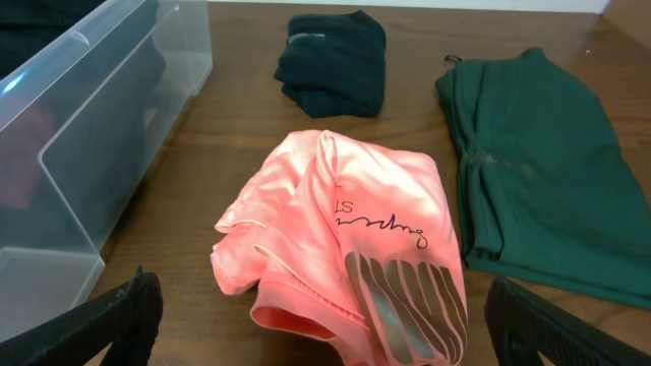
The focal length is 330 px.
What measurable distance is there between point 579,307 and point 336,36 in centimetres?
34.1

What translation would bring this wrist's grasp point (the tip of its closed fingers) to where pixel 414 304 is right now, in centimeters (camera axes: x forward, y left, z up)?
(5.4, -4.2, -2.1)

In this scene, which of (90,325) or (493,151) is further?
(493,151)

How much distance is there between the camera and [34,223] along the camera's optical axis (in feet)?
0.540

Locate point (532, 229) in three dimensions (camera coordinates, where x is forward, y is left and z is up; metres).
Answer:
(0.217, -0.139, -0.032)

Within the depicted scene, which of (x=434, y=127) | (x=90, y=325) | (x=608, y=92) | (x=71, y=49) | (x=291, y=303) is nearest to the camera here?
(x=90, y=325)

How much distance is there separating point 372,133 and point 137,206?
0.221 m

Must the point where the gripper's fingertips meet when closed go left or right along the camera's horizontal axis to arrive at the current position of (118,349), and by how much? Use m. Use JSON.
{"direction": "left", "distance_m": 0.050}

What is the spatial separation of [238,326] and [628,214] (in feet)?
1.003

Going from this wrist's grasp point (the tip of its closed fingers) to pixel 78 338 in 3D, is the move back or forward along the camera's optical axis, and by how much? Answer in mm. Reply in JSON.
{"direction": "back", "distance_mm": 32}

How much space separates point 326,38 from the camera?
37.6 centimetres

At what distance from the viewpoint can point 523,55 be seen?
32.7 centimetres

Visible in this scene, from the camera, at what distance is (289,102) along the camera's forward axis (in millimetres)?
362

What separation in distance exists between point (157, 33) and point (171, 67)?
0.139 feet

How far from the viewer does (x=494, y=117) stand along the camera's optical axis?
29.7 centimetres

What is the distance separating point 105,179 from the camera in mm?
224

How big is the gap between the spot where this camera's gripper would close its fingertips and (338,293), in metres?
0.059

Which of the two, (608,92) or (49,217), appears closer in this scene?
(49,217)

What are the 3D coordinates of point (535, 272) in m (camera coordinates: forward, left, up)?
(0.220, -0.143, -0.062)

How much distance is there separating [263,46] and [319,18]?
84 mm

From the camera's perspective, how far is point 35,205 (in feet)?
0.536

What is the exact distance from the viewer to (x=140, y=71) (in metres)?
0.245

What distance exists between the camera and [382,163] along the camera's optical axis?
187 millimetres

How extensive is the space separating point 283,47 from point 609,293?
0.420 metres

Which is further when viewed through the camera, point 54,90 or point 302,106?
point 302,106

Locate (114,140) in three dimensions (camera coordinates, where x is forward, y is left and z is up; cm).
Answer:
(22.7, 14.4, 2.8)

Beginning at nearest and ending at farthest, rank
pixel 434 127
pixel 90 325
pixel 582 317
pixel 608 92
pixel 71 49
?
pixel 90 325 → pixel 71 49 → pixel 582 317 → pixel 434 127 → pixel 608 92
